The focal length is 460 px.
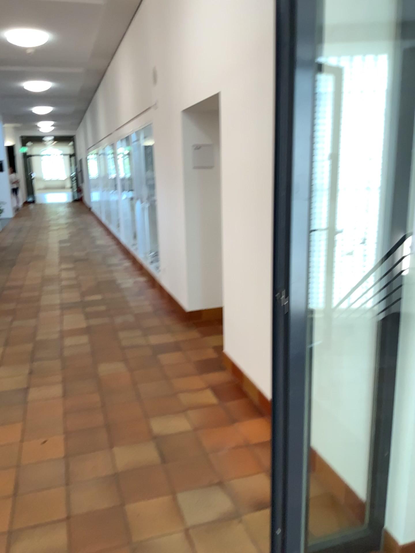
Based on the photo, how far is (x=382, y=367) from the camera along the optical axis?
169 cm

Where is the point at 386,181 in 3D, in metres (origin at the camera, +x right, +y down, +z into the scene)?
(0.65, -0.32, 1.65)

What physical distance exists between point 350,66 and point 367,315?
3.23ft

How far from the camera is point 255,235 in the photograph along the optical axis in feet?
9.83

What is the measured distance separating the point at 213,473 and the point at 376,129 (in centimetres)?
188

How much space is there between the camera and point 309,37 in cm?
126

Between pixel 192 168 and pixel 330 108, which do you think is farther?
pixel 192 168

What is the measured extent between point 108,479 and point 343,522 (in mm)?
1190

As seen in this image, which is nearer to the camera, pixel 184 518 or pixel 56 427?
pixel 184 518

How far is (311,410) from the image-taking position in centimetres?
237

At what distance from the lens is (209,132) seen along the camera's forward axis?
451 centimetres

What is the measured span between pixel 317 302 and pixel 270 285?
0.71 metres

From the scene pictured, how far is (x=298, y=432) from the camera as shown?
62.2 inches

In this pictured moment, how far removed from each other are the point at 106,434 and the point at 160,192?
108 inches

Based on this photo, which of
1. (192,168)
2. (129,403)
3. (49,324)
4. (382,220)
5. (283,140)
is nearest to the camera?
(283,140)

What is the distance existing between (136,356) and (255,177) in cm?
199

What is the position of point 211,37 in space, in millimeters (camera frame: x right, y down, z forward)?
(37, -1669, 3281)

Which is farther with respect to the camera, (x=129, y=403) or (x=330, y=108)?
(x=129, y=403)

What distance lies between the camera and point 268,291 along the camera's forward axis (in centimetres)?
275

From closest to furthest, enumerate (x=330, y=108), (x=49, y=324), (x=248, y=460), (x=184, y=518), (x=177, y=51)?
(x=330, y=108) → (x=184, y=518) → (x=248, y=460) → (x=177, y=51) → (x=49, y=324)

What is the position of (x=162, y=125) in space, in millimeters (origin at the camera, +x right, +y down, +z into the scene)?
(-452, -1475, 4668)

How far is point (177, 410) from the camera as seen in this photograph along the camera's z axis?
3.11 meters

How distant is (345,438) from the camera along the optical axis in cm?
207
